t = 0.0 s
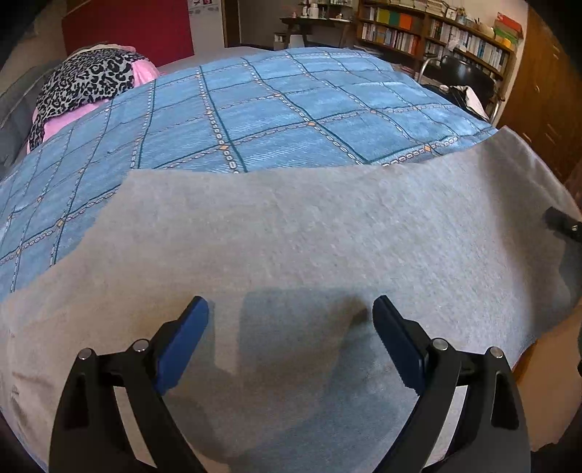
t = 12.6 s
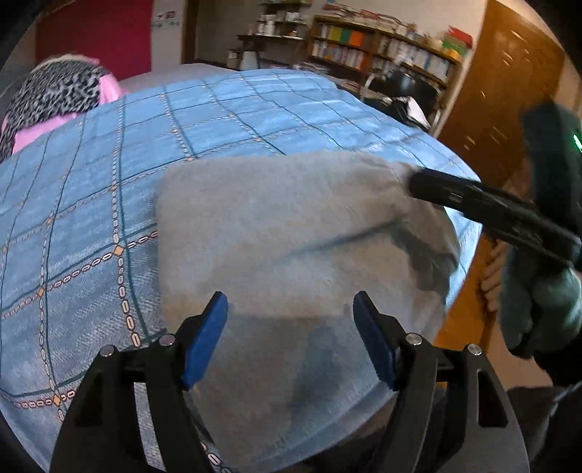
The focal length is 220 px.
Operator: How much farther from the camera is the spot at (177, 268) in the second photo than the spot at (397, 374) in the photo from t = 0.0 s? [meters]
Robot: 0.051
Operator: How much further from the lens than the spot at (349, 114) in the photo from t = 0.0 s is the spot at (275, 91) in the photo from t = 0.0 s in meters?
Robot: 0.059
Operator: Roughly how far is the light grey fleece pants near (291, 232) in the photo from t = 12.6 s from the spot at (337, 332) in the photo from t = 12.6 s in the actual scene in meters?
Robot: 0.085
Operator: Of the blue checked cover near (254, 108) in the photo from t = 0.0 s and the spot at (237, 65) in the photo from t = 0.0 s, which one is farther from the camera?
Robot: spot at (237, 65) in the photo from t = 0.0 s
